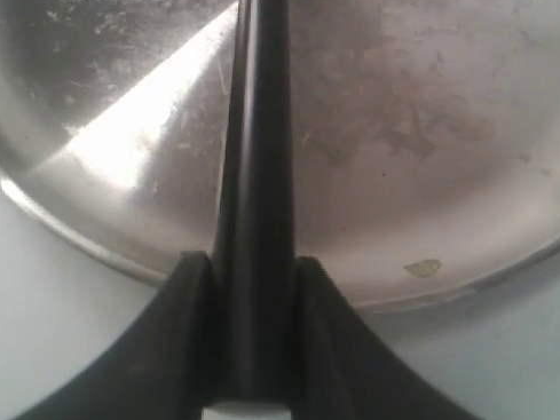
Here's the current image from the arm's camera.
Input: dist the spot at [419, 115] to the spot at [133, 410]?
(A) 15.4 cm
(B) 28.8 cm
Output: (A)
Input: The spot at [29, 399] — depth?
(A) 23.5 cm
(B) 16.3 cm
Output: (B)
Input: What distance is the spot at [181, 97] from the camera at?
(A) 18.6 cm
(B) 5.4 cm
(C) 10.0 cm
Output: (A)
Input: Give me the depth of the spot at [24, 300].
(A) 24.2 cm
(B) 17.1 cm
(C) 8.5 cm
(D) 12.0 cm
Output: (B)
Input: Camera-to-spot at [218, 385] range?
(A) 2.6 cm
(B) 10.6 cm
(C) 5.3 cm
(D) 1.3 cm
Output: (B)
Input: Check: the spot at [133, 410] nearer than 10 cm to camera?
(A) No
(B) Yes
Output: (B)
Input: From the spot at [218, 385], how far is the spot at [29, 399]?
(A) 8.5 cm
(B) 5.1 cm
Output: (A)
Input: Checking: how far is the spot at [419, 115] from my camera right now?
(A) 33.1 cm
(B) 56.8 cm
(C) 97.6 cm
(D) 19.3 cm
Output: (D)
